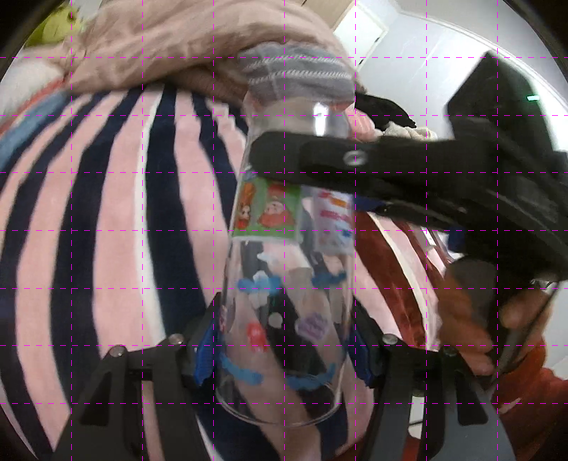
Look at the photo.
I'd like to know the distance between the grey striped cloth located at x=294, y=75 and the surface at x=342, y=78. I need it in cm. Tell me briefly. Roughly 11.6 centimetres in a straight line.
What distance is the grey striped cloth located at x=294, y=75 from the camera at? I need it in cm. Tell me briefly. That's 32.9 centimetres.
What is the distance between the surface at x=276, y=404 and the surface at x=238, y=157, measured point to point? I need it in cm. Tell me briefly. It comes to 24.8 centimetres.
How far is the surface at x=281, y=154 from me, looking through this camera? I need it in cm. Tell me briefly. 7.5 centimetres, roughly.
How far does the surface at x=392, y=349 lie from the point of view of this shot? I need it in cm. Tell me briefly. Maybe 6.8 centimetres.
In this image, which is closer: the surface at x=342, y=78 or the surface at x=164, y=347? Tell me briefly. The surface at x=164, y=347 is in front.
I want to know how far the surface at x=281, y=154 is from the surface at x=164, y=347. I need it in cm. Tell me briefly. Straight line: 8.5 centimetres.
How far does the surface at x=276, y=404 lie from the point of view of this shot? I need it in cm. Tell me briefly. About 6.7 centimetres from the camera.
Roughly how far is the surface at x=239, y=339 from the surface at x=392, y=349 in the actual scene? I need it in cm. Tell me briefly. roughly 5.9 centimetres
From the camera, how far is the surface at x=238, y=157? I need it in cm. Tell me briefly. 24.7 centimetres from the camera.
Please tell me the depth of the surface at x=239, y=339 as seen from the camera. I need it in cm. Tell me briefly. 7.7 centimetres or so.
